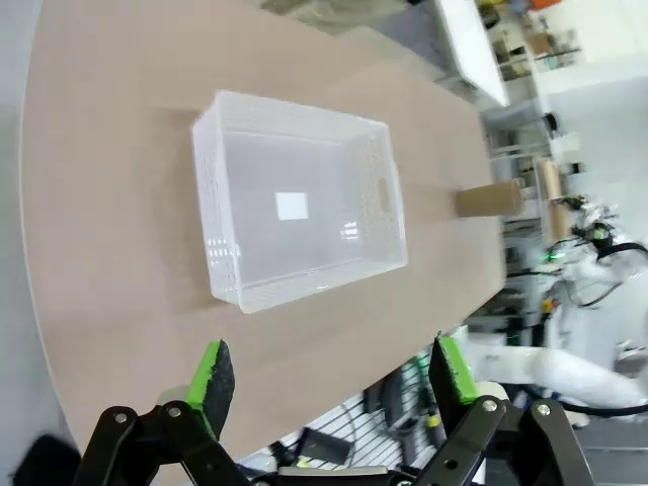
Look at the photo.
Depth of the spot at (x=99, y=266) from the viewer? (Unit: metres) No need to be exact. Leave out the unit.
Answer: 0.30
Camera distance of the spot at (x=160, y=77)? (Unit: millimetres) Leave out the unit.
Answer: 349
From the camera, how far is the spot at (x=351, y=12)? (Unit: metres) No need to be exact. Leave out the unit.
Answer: 1.02
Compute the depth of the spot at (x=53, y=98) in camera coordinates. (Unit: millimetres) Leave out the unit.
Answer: 264
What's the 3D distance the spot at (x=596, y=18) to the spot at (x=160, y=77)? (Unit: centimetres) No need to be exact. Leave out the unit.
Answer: 488
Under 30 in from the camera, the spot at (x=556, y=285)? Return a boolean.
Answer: false
